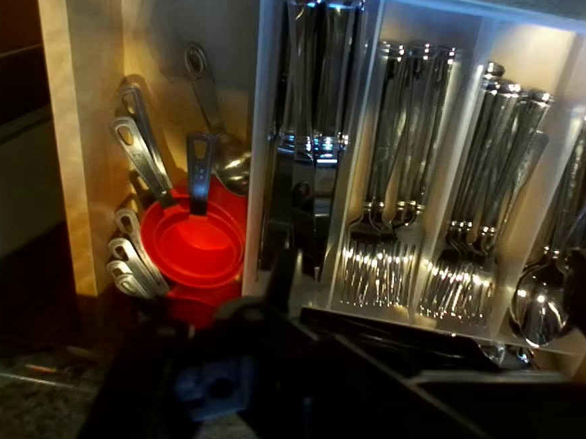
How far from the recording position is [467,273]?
38.7 centimetres

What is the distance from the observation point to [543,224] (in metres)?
0.358

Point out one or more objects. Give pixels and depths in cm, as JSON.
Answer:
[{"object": "pale utensil organizer", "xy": [528, 45], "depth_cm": 32.1}]

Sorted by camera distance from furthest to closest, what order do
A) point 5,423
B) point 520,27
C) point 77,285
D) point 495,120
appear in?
point 77,285 > point 5,423 > point 495,120 > point 520,27

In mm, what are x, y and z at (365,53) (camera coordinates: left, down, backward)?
(-49, -111, -323)

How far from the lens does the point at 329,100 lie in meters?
0.343

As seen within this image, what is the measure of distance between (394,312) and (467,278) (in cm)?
6.6

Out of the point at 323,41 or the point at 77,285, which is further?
the point at 77,285

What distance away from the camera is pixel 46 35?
1.033 feet

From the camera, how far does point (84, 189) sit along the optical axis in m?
0.372

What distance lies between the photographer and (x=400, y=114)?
1.135ft

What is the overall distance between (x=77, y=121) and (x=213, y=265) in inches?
5.73

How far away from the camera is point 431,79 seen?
1.086 feet

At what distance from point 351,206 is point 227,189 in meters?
0.097

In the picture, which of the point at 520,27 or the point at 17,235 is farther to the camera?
the point at 17,235

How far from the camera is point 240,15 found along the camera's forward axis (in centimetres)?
34.7

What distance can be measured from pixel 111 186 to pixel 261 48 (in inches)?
6.59

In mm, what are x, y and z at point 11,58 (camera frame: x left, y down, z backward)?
(220, -127, -407)
